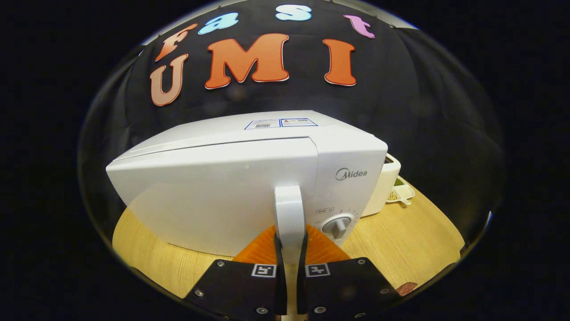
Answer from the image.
Question: How much further from the camera does the spot at pixel (250,229) appear to be than the spot at pixel (214,181) (meters)?
Answer: 0.039 m

Question: How much deeper does the spot at pixel (397,236) sit in the image than the spot at pixel (249,237) (meters)?
Answer: 0.075 m

Question: distance camera the spot at pixel (355,144)
Answer in meters.
Answer: 0.110 m

Question: Kindly provide the distance between the spot at pixel (250,229) and the spot at pixel (355,144). Answer in meters.
Answer: 0.148 m

Question: Is the spot at pixel (251,207) nearer than 0.07 m to the camera or not? Yes or no?
Answer: no

Question: What's the distance from my viewpoint to the spot at pixel (374,169) (meters)?
Answer: 0.120 m

